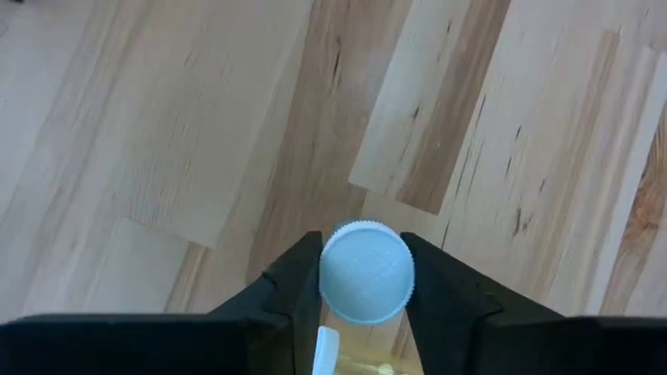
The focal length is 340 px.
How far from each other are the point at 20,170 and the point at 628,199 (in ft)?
0.923

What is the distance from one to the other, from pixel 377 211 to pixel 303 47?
0.083m

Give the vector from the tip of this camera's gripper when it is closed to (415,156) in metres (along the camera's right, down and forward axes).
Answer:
(0.027, -0.035, 0.047)

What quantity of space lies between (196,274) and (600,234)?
0.191 metres

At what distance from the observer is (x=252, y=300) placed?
0.206ft

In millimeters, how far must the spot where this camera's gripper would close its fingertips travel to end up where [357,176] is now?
52

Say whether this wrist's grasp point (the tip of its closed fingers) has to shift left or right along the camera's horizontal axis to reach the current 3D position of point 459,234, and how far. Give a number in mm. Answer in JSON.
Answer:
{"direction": "right", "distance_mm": 47}

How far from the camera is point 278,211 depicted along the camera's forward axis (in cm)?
15.2

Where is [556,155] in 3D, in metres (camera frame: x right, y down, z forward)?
(0.106, -0.017, 0.161)

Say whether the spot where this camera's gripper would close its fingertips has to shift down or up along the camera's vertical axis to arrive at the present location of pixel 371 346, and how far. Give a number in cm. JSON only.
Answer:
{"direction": "down", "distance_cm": 5.2}

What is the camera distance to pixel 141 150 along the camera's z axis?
149 mm

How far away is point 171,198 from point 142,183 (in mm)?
14

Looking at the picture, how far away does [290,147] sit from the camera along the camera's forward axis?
153 mm

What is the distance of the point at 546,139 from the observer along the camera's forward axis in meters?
0.161

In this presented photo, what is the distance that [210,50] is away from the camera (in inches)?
5.98

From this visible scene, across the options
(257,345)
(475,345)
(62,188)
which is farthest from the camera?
(62,188)

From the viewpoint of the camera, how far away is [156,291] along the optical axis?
0.148 meters

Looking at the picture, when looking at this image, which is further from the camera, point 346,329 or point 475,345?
point 346,329

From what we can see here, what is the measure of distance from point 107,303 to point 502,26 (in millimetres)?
222

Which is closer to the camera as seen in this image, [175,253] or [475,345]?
[475,345]

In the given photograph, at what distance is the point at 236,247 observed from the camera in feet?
0.494

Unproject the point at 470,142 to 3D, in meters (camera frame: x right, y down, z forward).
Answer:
(0.063, -0.023, 0.158)

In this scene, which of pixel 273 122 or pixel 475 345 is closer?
pixel 475 345

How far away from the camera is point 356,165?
15.5 cm

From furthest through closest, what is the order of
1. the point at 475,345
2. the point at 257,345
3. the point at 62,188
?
1. the point at 62,188
2. the point at 475,345
3. the point at 257,345

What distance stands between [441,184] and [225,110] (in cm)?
10.4

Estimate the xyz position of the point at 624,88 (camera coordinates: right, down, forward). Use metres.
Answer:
(0.142, -0.050, 0.164)
